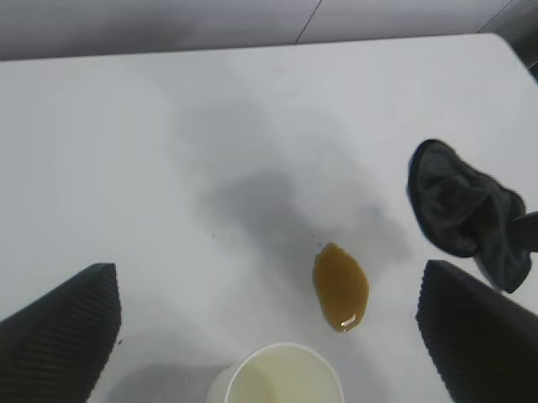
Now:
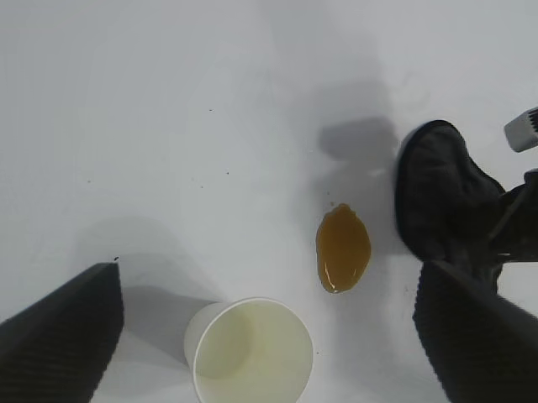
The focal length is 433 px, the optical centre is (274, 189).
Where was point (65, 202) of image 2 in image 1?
hidden
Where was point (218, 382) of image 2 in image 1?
out of view
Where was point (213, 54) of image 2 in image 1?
[179, 130]
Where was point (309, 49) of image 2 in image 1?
[265, 111]
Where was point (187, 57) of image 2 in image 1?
[155, 138]
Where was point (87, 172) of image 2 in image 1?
[77, 261]
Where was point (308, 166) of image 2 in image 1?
[289, 214]
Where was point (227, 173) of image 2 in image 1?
[214, 235]
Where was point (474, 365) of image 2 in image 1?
on the gripper
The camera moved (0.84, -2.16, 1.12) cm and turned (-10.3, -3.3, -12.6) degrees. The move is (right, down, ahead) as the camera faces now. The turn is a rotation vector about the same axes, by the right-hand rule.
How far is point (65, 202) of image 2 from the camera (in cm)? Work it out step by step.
Match in image 1: hidden, so can't triangulate
Estimated depth ≈ 28.4 cm
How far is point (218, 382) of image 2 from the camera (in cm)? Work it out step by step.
Match in image 1: out of view, so can't triangulate
Estimated depth ≈ 30.6 cm
